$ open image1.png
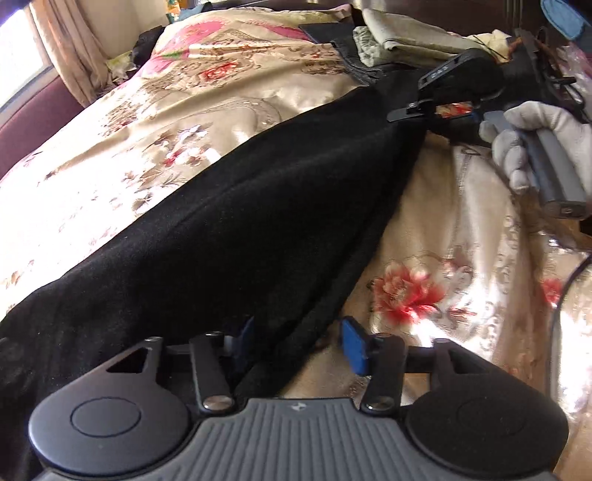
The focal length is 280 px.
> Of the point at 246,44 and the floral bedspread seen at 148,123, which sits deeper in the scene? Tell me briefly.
The point at 246,44 sits farther back.
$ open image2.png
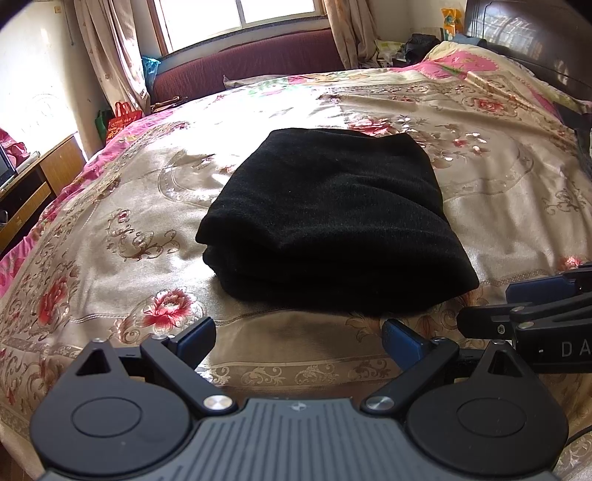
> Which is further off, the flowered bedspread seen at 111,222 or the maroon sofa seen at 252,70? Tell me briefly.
The maroon sofa is deeper.
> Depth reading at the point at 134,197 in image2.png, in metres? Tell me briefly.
The depth is 0.431 m.
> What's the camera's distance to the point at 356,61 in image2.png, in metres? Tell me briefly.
The depth is 1.813 m.
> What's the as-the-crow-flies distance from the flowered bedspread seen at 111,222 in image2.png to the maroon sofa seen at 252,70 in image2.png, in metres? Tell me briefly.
It comes to 2.027 m.
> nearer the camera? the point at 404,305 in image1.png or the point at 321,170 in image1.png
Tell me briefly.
The nearer one is the point at 404,305 in image1.png.
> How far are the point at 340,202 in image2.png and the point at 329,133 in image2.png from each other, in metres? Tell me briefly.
Roughly 0.132 m in a straight line.
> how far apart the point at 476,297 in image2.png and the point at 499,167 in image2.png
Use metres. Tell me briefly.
Looks like 0.295 m.
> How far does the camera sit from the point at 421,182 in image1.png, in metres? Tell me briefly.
It's about 0.231 m away.
